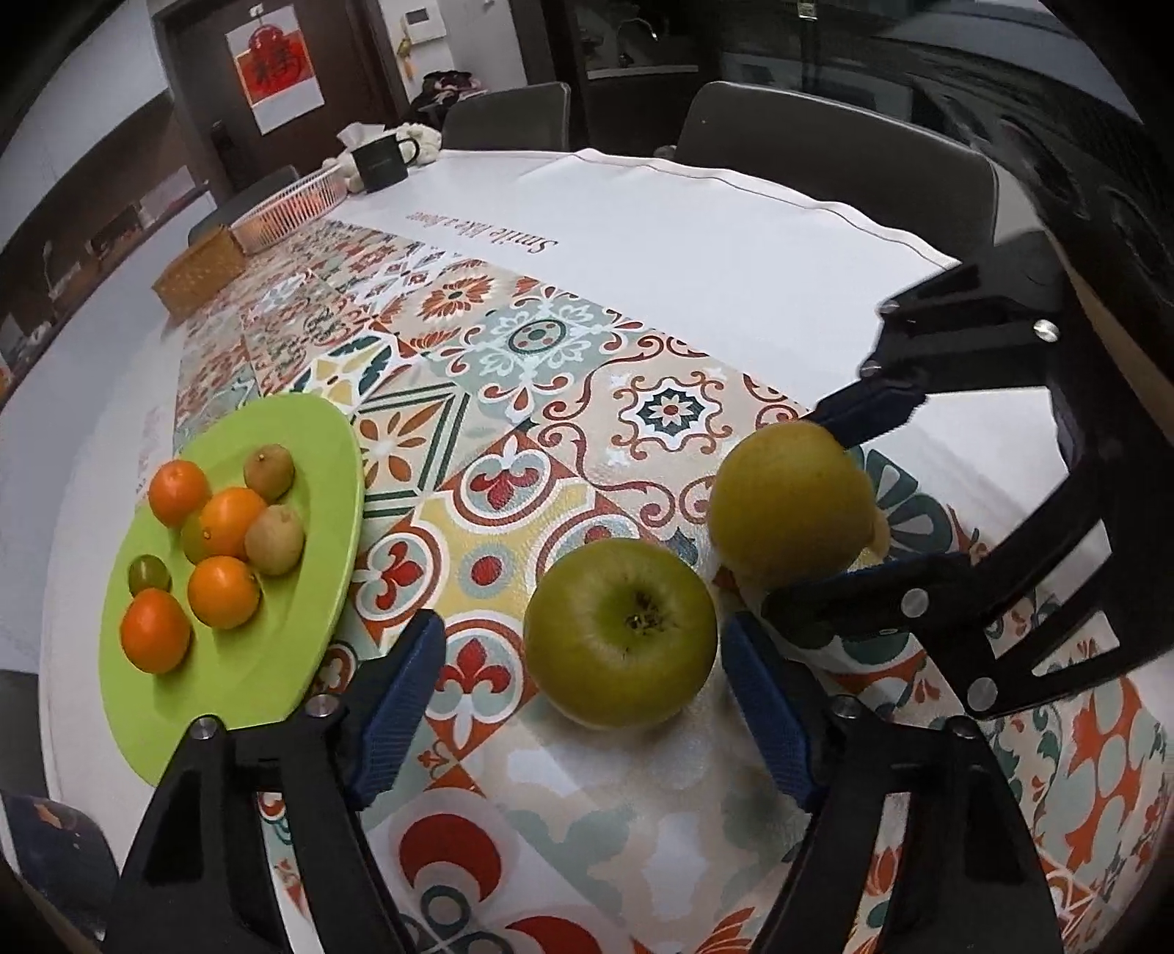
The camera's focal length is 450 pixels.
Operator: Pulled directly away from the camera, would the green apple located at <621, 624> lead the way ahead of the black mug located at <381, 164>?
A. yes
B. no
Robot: B. no
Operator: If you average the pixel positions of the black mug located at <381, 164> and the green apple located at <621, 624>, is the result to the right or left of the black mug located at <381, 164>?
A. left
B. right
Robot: B. right
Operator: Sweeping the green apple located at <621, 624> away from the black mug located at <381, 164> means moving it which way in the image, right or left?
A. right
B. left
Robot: A. right
